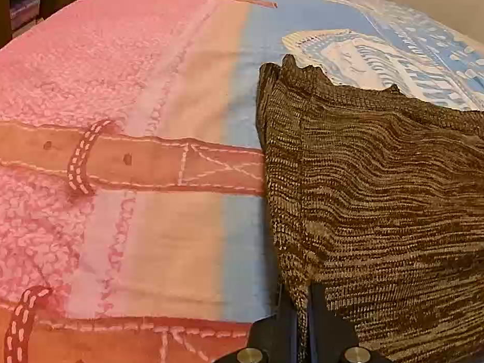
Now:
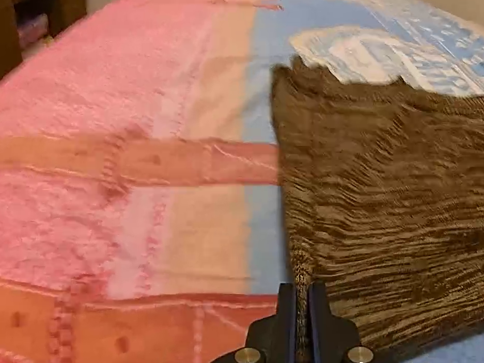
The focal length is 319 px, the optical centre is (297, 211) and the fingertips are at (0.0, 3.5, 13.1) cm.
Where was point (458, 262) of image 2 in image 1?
[449, 288]
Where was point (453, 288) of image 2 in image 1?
[443, 317]
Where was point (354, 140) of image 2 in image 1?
[345, 148]
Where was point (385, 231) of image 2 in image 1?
[371, 252]
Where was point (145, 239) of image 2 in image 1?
[109, 250]
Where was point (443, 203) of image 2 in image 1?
[435, 224]
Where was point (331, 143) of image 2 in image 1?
[321, 150]
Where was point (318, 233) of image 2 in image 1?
[306, 251]
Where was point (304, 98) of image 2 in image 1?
[295, 98]
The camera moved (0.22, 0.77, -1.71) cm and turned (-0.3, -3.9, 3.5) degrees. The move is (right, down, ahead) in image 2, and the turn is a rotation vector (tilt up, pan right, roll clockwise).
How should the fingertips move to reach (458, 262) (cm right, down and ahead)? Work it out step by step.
Match in image 1: (449, 288)
Lens distortion: large, but it mostly cancels out here
With the camera's turn undone = (449, 288) rotated by (0.3, 3.9, -3.5) degrees = (481, 279)
Parallax in x = 481 - 458 = 23 px
Pixels from centre = 481 - 297 = 184 px
Depth = (focal length * move right - pixels from centre * move ahead) / parallax = (319 * 0.22 - 184 * (-1.71)) / 23 = (70.18 - (-314.64)) / 23 = 384.82 / 23 = 16.7 cm
Right of the camera ≈ 9.4 cm
Down from the camera ≈ 3.0 cm
From the fingertips = (right, down, depth) - fingertips = (9.4, 3.0, 16.7) - (0.0, 3.5, 13.1) = (9.4, -0.5, 3.6) cm
Would the fingertips close on that exact spot? no
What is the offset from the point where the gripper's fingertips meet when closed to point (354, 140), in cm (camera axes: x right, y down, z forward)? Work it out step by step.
Match in image 1: (345, 148)
Lens distortion: small
With the camera's turn undone = (345, 148) rotated by (0.3, 3.9, -3.5) degrees = (363, 142)
Parallax in x = 363 - 354 = 9 px, too small to triangulate
Depth ≈ 21.1 cm
Right of the camera ≈ 3.9 cm
Down from the camera ≈ -4.8 cm
From the fingertips = (right, down, depth) - fingertips = (3.9, -4.8, 21.1) - (0.0, 3.5, 13.1) = (3.9, -8.3, 8.0) cm
Would the fingertips close on that exact spot? no
